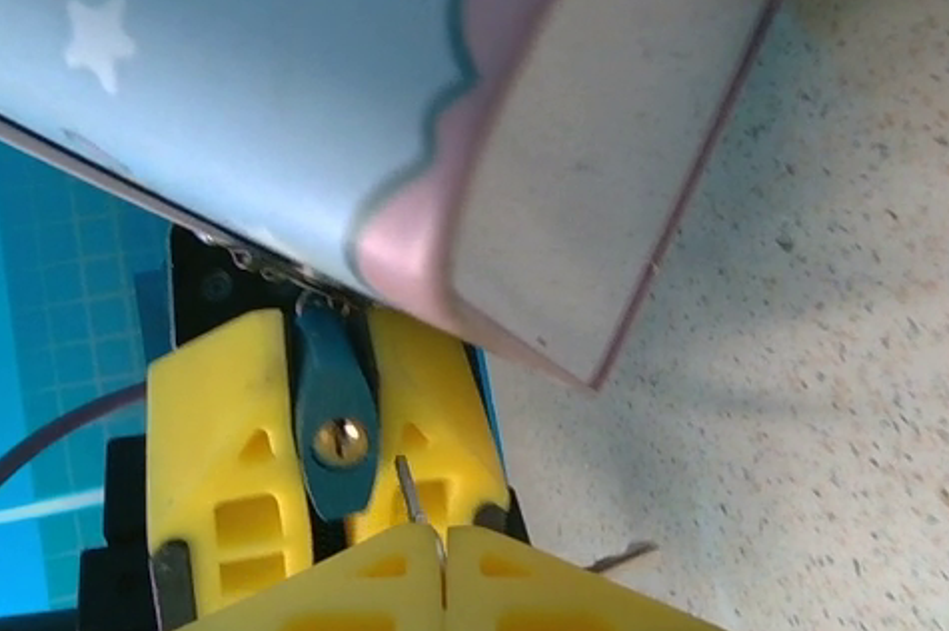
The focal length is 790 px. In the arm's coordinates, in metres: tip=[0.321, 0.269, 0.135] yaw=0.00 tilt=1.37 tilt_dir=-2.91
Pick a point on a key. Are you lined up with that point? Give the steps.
Key: pixel (410, 494)
Going straight down, the gripper lands: right of the picture
Gap right in the picture: about -0.025 m
Gap up in the picture: about -0.019 m
Picture right, in the arm's axes = (cos(yaw), sin(yaw)) = (cos(0.00), sin(0.00)) = (1.000, 0.000)
Picture up, in the arm's axes = (-sin(yaw), cos(yaw)) = (0.000, 1.000)
Move = gap right * picture right + gap up * picture up = -0.025 * (1.000, 0.000) + (-0.019) * (0.000, 1.000) = (-0.025, -0.019) m
Target = tip + move = (0.321, 0.269) + (-0.025, -0.019) = (0.296, 0.250) m
Distance to move = sqrt((-0.025)^2 + (-0.019)^2) = 0.031 m
Lined up (within 0.02 m)? 0.031 >= 0.02, so no
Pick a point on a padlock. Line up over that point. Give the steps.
Padlock: pixel (328, 426)
Going straight down, the gripper lands: right of the picture
Gap right in the picture: about -0.025 m
Gap up in the picture: about 0.000 m
Picture right, in the arm's axes = (cos(yaw), sin(yaw)) = (cos(0.00), sin(0.00)) = (1.000, 0.000)
Picture up, in the arm's axes = (-sin(yaw), cos(yaw)) = (0.000, 1.000)
Move = gap right * picture right + gap up * picture up = -0.025 * (1.000, 0.000) + 0.000 * (0.000, 1.000) = (-0.025, 0.000) m
Target = tip + move = (0.321, 0.269) + (-0.025, 0.000) = (0.296, 0.269) m
Distance to move = sqrt((-0.025)^2 + 0.000^2) = 0.025 m
Lined up before the move (within 0.02 m)? 0.025 >= 0.02, so no
